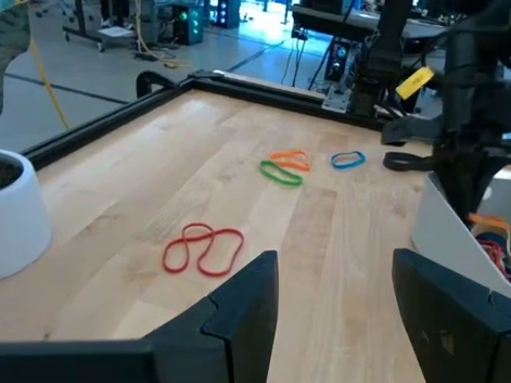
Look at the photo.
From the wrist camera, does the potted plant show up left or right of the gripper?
Left

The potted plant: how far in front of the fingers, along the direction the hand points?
13.9 cm

